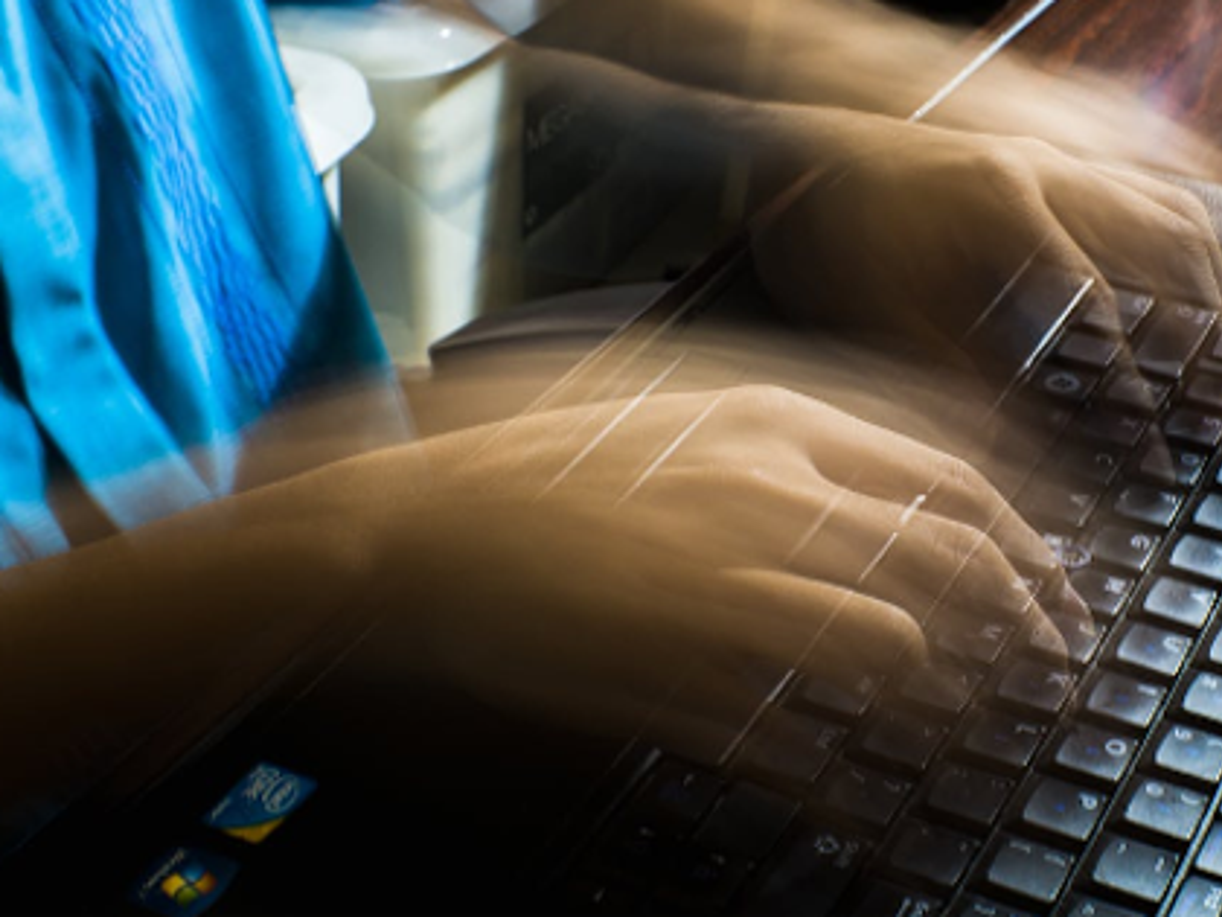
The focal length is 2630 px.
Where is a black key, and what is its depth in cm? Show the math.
Location: (792, 746)
Endpoints: (746, 752), (845, 737)
Size in the image = √((845 - 746)² + (752 - 737)²) = 100 px
True size ≈ 1.6 cm
Depth = focal length × true size / size in the image = 2630 × 1.6 / 100 = 42.1 cm
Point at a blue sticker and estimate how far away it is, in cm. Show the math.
Location: (260, 802)
Endpoints: (216, 828), (306, 778)
Size in the image = √((306 - 216)² + (828 - 778)²) = 103 px
True size ≈ 1.6 cm
Depth = focal length × true size / size in the image = 2630 × 1.6 / 103 = 40.9 cm
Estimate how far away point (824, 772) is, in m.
0.423
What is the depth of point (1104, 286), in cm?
55.1
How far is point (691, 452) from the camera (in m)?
0.489
